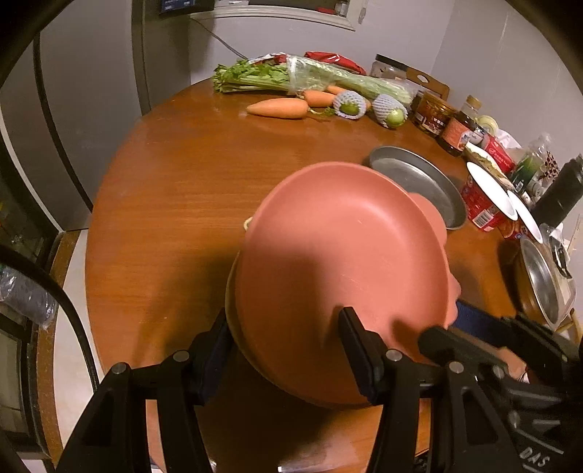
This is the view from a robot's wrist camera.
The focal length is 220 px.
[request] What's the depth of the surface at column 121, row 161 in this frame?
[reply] Approx. 20.2 centimeters.
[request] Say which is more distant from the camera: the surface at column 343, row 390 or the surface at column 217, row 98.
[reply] The surface at column 217, row 98.
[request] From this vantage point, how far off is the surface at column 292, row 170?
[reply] Approx. 21.8 centimeters.
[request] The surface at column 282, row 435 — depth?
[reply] Approx. 9.8 centimeters.
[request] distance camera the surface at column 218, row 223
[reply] Approx. 17.0 centimeters.
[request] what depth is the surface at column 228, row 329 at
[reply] Approx. 10.0 centimeters.
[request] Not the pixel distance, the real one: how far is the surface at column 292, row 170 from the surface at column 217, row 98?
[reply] Approx. 26.7 centimeters.
